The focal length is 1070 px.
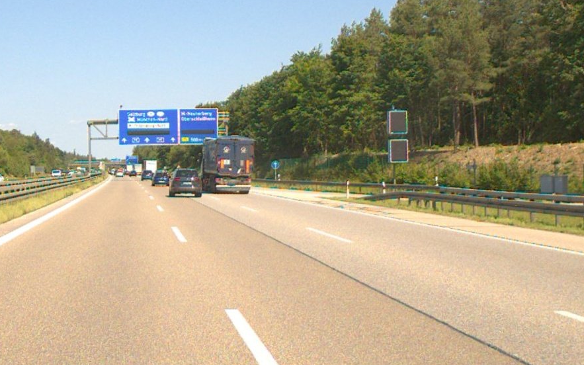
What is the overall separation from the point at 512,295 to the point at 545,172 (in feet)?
218

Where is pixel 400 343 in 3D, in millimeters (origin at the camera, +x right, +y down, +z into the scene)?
(958, 1365, 9695)

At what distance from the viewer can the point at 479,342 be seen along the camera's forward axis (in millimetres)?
9882

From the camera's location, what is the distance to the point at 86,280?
1458 cm

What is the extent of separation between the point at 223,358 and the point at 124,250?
11.2m

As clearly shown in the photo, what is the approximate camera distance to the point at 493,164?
7917cm

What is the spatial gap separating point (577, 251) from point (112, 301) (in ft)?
38.7

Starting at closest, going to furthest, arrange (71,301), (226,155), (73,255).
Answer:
(71,301), (73,255), (226,155)

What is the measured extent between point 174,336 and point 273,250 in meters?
10.5

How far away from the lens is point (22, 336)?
31.6 feet

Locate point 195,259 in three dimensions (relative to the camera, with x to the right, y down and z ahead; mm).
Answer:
(-1665, 1262, 18368)

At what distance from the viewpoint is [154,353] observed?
8957 millimetres

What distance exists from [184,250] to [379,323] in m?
9.55

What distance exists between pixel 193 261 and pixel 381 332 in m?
8.08

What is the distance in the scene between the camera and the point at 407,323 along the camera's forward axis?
36.2 ft

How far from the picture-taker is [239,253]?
1961cm

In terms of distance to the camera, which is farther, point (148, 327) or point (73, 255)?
point (73, 255)

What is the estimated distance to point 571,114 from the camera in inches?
2440

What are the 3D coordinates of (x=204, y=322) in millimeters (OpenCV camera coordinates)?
(-890, 1344, 10728)

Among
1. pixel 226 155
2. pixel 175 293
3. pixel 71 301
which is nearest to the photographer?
pixel 71 301

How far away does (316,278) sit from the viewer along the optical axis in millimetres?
15425

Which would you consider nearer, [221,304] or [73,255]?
[221,304]

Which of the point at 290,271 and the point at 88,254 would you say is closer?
the point at 290,271
